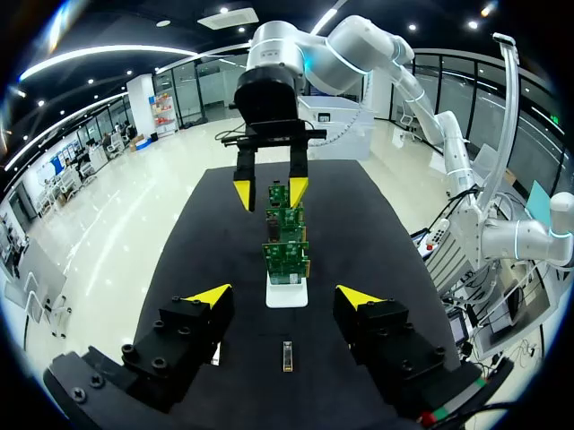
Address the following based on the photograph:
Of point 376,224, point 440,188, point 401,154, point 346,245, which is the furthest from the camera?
point 401,154

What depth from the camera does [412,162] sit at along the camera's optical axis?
2735mm

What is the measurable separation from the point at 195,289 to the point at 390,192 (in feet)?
7.449

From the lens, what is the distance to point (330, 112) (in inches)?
82.97

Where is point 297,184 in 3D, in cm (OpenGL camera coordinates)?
(1.0, 4.0, -21.9)

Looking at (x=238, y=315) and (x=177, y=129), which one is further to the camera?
(x=177, y=129)

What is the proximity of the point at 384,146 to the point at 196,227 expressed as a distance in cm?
379.1

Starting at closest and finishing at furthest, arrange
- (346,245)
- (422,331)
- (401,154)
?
(422,331) → (346,245) → (401,154)

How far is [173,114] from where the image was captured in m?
4.441

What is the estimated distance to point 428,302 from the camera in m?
0.296

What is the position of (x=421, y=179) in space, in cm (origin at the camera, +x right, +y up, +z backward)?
(201.1, 58.0, -229.6)

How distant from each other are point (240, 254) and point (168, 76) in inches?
267.79

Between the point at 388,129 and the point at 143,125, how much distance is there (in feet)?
24.049

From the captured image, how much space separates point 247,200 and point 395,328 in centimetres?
20.8

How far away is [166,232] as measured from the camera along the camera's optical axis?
164.7 cm

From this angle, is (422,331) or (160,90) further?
(160,90)

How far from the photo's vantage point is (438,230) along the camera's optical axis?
1.876 ft

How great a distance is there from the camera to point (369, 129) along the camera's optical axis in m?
2.277

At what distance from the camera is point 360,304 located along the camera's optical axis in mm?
82

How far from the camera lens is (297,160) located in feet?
0.732

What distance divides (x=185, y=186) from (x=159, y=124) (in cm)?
432.4

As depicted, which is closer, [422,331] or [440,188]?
[422,331]

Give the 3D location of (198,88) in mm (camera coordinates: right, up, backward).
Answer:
(-2763, 3981, -4291)
